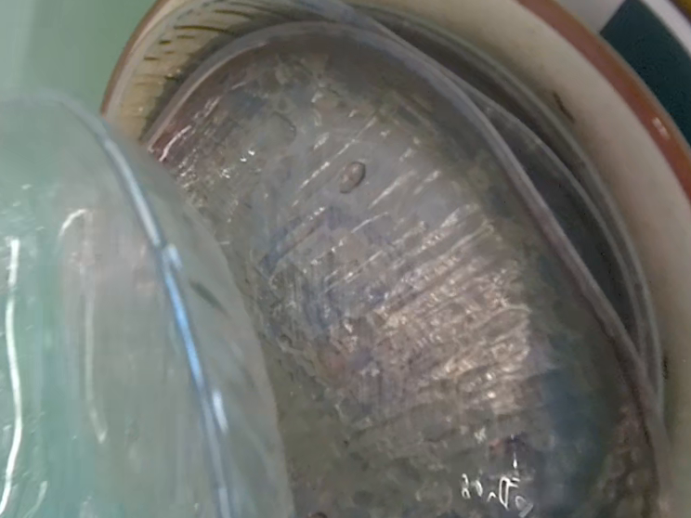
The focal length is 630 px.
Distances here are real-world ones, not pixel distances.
Operator: Quick check: how far is the spot at (x=279, y=27) from the spot at (x=473, y=300)?
Robot: 0.072 m
Operator: ok so the spot at (x=670, y=183) and the spot at (x=473, y=300), which one is further away from the camera in this shot
Robot: the spot at (x=473, y=300)
Operator: Could you check which is nearer to the camera, the spot at (x=502, y=195) or the spot at (x=310, y=216)?
Robot: the spot at (x=502, y=195)
Operator: Say the depth of the spot at (x=462, y=379).
Robot: 0.147 m
Operator: How far off is the spot at (x=20, y=338) from the spot at (x=310, y=216)?
Robot: 0.083 m
Operator: From the spot at (x=502, y=195), how far is the spot at (x=462, y=379)?
Robot: 0.043 m
